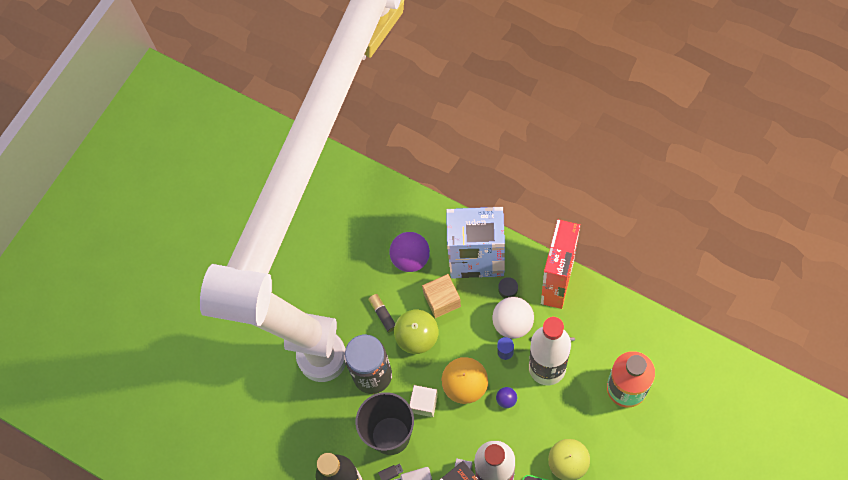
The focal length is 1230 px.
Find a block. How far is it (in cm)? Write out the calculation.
Location: (441, 296)
Endpoints: (434, 280), (449, 311)
Size in the image = √((449 - 434)² + (311 - 280)²) = 34 px
True size ≈ 5.5 cm
Depth = focal length · true size / size in the image = 1230 · 5.5 / 34 = 199.0 cm
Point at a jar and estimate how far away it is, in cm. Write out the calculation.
Location: (368, 364)
Endpoints: (349, 370), (387, 358)
Size in the image = √((387 - 349)² + (370 - 358)²) = 40 px
True size ≈ 6.0 cm
Depth = focal length · true size / size in the image = 1230 · 6.0 / 40 = 184.5 cm
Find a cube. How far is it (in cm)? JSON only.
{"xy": [423, 401], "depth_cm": 193.1}
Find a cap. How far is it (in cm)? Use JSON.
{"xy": [508, 287], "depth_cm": 201.2}
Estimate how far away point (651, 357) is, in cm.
197.4
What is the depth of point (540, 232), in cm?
277.8
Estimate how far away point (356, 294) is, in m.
2.039
